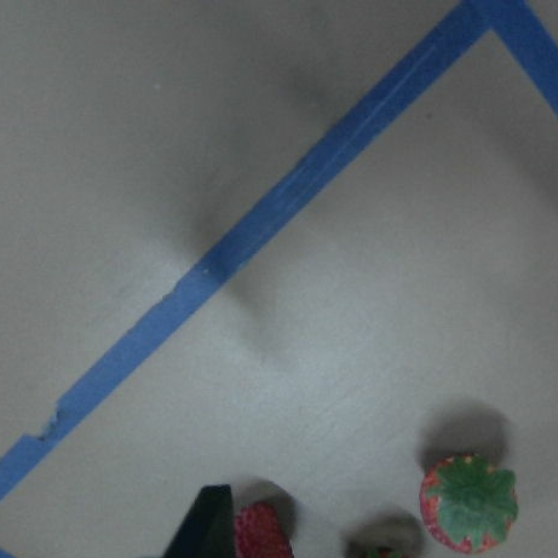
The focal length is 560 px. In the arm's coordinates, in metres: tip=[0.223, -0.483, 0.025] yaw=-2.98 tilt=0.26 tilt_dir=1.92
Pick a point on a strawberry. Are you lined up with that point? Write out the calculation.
Strawberry: pixel (467, 501)
Where the gripper would land: (390, 432)
Offset right in the picture ~ 0.021 m
Offset up in the picture ~ -0.009 m
Picture right, in the arm's axes = (cos(yaw), sin(yaw)) = (cos(-2.98), sin(-2.98)) = (-0.987, -0.161)
Picture up, in the arm's axes = (-sin(yaw), cos(yaw)) = (0.161, -0.987)
Move = offset right * picture right + offset up * picture up = 0.021 * (-0.987, -0.161) + (-0.009) * (0.161, -0.987) = (-0.022, 0.006) m
Goal = tip + move = (0.223, -0.483) + (-0.022, 0.006) = (0.201, -0.477) m
Length of the move = sqrt((-0.022)**2 + 0.006**2) = 0.023 m
Lined up (within 0.02 m)? 0.023 >= 0.02, so no
